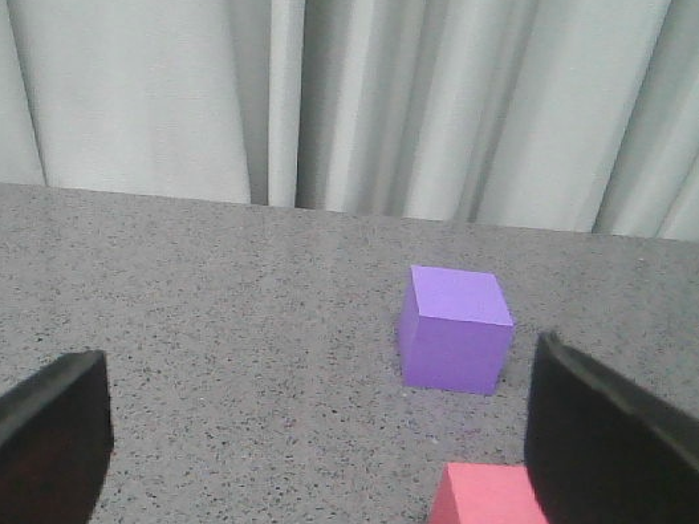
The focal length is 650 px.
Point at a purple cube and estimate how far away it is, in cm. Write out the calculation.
Location: (455, 325)
Edges: (448, 389), (462, 271)
Size in pixels = √((462 - 448)² + (389 - 271)²) = 119 px
Actual size ≈ 8.2 cm
Depth = focal length × actual size / size in pixels = 650 × 8.2 / 119 = 44.8 cm
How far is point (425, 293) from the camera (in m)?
0.435
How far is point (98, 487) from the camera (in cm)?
9.7
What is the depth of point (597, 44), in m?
0.582
